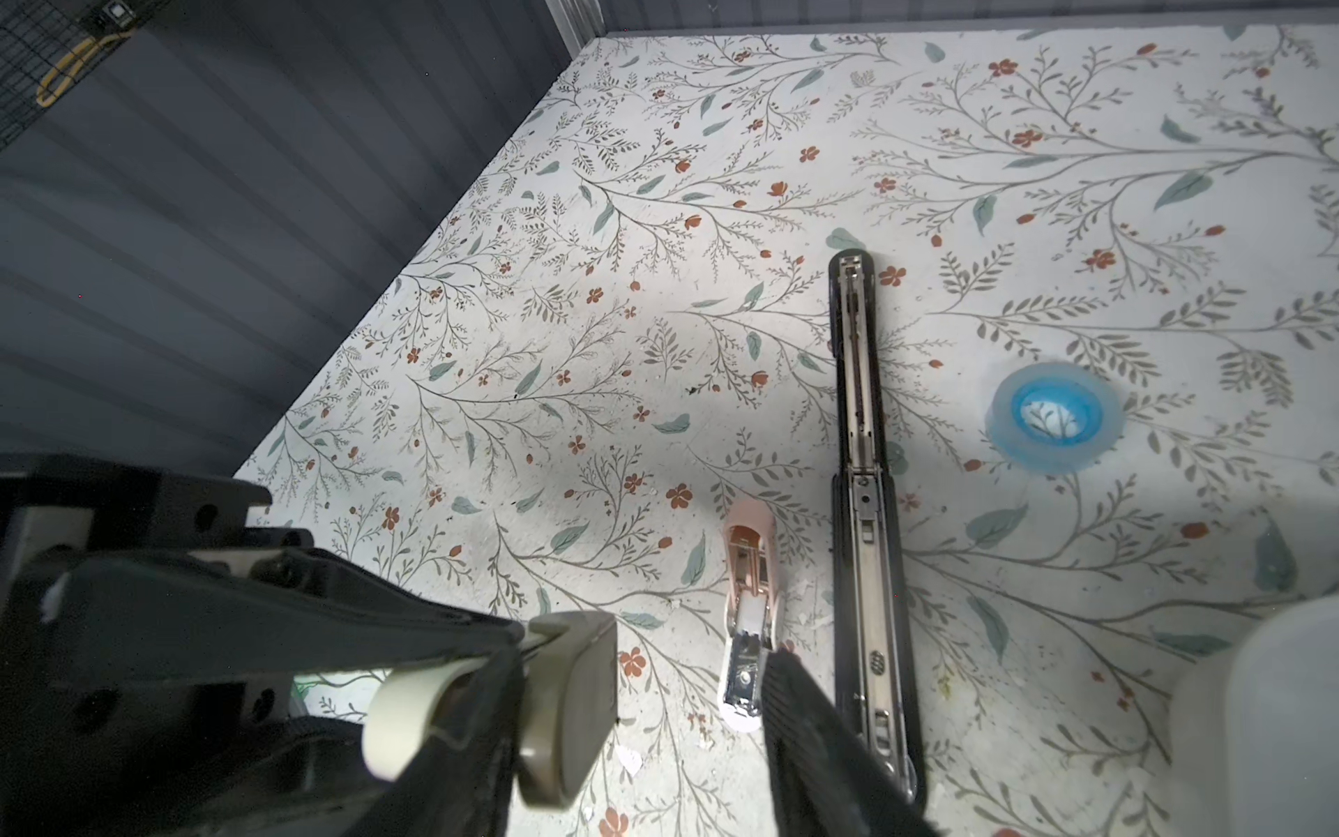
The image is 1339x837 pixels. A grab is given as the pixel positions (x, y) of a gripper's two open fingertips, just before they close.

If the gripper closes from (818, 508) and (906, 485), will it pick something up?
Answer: Yes

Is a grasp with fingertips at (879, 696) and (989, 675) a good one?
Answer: No

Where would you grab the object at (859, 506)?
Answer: [[813, 476], [908, 474]]

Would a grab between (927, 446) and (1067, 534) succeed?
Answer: No

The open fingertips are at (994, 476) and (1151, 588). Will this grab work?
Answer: No

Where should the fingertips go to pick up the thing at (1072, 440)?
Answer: [[974, 387], [1130, 465]]

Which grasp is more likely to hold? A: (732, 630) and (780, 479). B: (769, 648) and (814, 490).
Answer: A

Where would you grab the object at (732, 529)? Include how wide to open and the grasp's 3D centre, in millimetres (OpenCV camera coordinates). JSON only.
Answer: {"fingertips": [[720, 549], [789, 568]], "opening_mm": 35, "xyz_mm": [55, 71, 236]}

